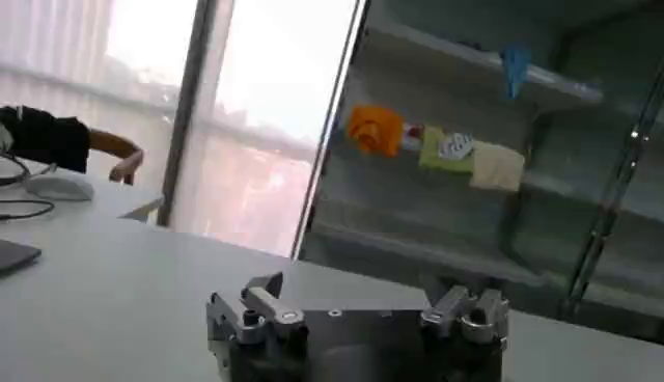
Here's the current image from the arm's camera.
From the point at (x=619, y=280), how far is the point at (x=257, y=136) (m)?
1.96 metres
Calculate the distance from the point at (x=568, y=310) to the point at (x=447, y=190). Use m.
0.65 metres
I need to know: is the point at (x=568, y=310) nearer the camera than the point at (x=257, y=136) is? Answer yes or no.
Yes
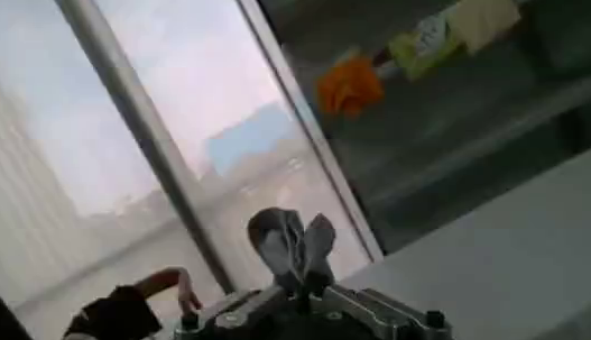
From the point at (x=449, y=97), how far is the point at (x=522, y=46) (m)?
0.34 metres
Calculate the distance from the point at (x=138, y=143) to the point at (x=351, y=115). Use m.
1.10 metres
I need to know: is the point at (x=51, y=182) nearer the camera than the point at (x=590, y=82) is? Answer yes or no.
No
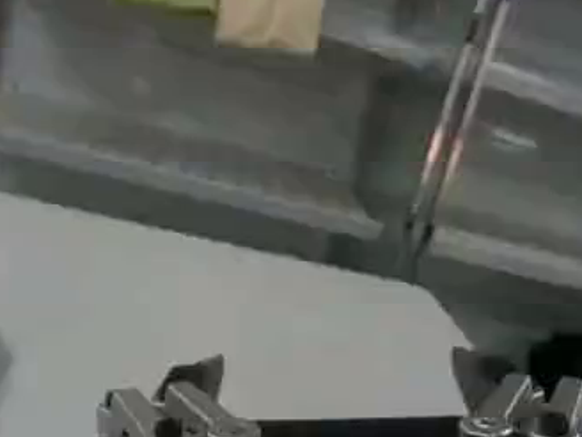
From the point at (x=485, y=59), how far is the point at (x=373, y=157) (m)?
0.51 metres
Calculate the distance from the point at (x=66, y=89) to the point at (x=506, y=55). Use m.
1.11 metres
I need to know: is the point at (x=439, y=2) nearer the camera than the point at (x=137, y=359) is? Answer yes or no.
No
